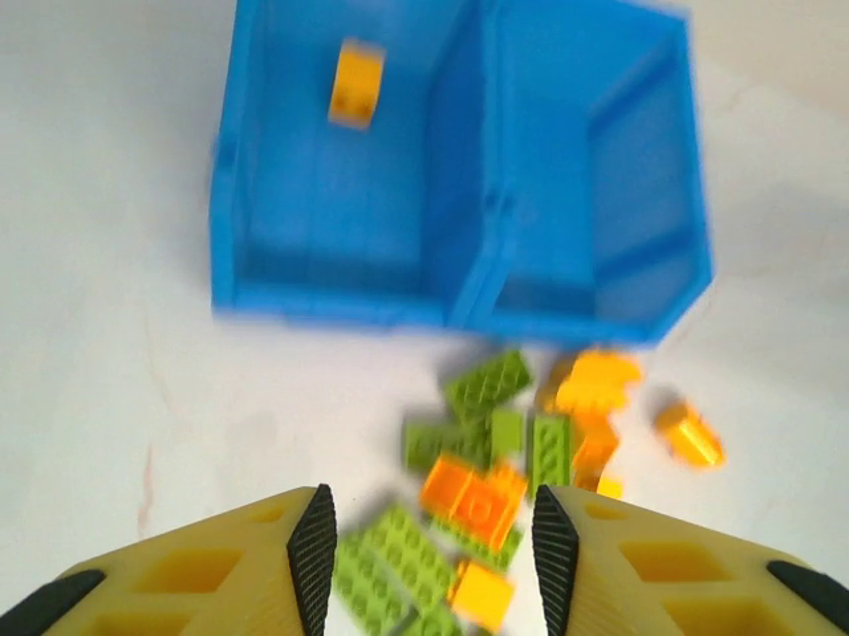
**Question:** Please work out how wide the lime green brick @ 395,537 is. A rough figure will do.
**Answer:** ~3 centimeters.

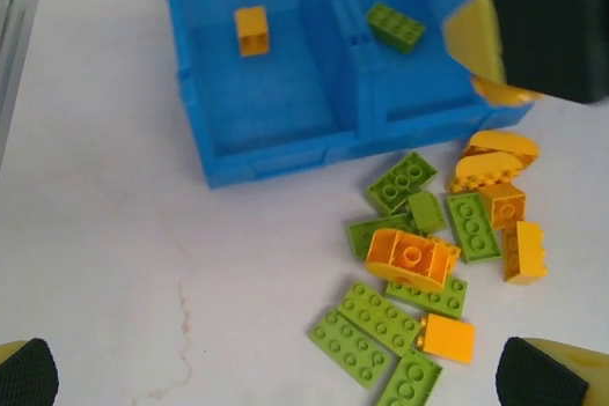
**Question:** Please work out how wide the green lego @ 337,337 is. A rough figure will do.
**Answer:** ~3 centimeters.

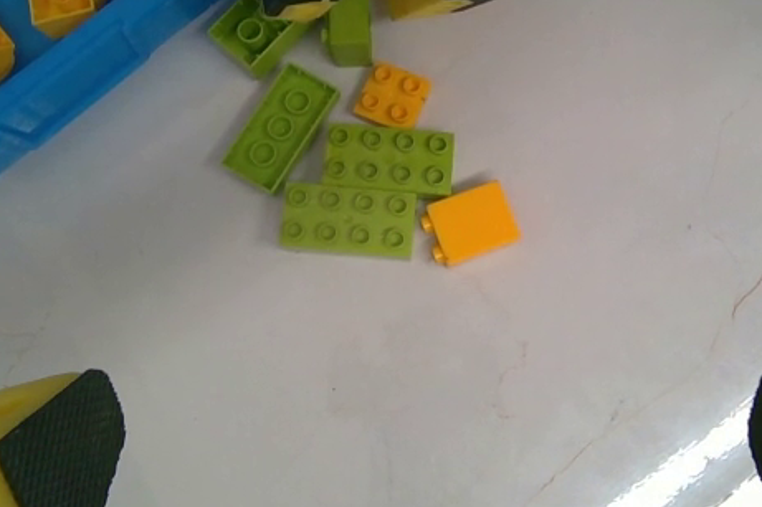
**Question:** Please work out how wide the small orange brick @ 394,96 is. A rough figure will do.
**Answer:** ~3 centimeters.

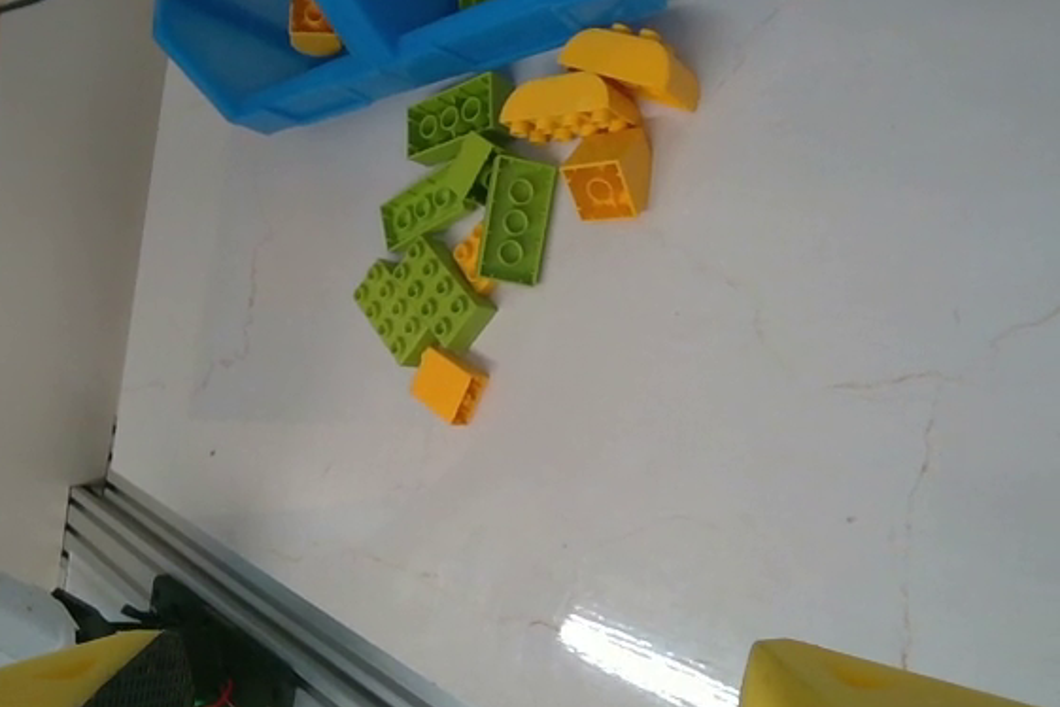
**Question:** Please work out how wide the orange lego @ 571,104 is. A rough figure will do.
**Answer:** ~3 centimeters.

